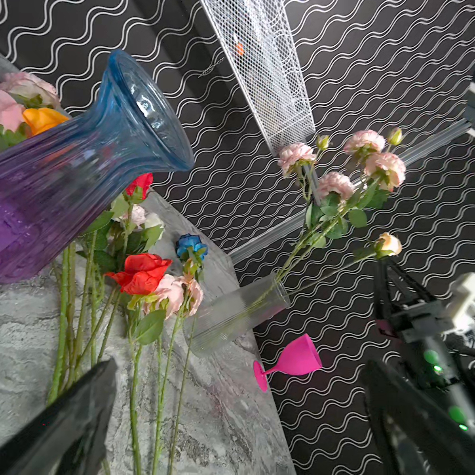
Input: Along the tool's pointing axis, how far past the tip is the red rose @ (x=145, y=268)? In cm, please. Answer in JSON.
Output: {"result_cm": 23.2}
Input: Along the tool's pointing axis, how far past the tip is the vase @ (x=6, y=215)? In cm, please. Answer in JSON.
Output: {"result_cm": 13.5}
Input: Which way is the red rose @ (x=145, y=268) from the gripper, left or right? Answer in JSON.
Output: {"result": "left"}
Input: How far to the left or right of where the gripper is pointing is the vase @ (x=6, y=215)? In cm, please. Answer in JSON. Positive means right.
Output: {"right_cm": -18.8}
